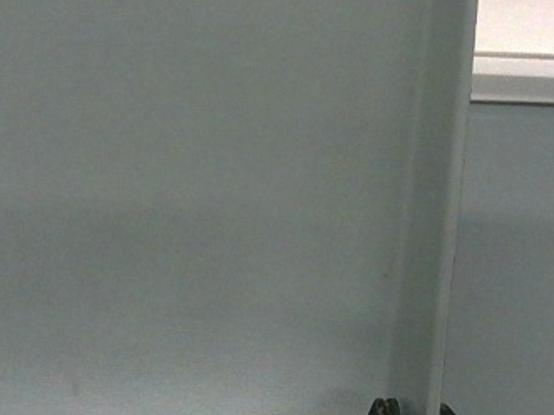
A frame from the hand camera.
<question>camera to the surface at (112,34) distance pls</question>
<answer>13.7 cm</answer>
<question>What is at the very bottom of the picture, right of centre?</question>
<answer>Small dark tips, likely the gripper's</answer>
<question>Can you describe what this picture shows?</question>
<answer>A close view of a plain grey panel with a raised vertical edge toward the right, a pale strip in the upper right corner and small dark tips at the bottom.</answer>
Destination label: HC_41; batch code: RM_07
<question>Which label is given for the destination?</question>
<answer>The destination label is HC_41.</answer>
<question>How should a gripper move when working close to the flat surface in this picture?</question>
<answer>Slowly, without scraping it</answer>
